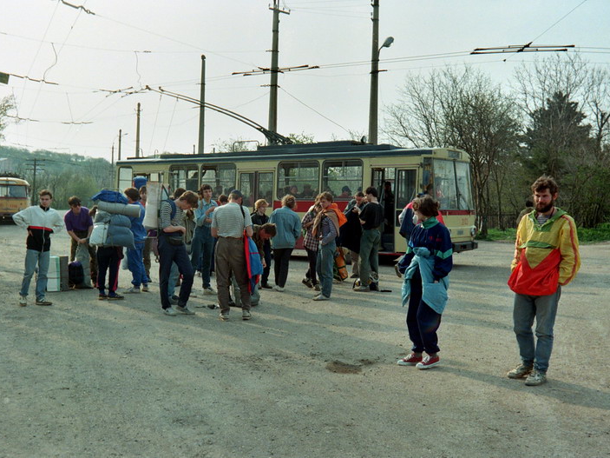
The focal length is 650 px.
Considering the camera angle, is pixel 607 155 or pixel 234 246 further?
pixel 607 155

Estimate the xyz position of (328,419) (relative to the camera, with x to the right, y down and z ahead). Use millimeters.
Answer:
(170, 1381, 4713)

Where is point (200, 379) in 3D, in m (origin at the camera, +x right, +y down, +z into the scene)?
(-0.93, 1.33, 5.76)

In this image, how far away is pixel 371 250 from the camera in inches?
466

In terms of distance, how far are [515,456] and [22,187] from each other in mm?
40198

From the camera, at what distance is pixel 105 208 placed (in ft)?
33.7

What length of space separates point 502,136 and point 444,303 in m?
26.5

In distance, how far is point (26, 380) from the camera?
18.5 feet

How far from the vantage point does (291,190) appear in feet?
60.5

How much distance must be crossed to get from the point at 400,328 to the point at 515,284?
8.63 ft

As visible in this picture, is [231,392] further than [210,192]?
No

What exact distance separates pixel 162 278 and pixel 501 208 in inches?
1198

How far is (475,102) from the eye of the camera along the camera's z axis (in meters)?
31.0

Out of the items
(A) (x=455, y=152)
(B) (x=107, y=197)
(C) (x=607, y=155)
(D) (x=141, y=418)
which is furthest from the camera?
(C) (x=607, y=155)

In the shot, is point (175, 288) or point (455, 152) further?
point (455, 152)

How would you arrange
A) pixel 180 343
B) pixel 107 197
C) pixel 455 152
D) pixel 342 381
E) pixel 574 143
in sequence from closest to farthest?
pixel 342 381
pixel 180 343
pixel 107 197
pixel 455 152
pixel 574 143

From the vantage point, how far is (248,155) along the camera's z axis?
19283mm

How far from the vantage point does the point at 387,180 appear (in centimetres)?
1660

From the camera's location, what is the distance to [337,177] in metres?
17.5

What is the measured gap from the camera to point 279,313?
9410 millimetres

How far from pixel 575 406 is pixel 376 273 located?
23.1 feet

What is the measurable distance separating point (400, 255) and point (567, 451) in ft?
44.4

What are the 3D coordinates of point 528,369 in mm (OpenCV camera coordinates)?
(2036, 1283, 5902)
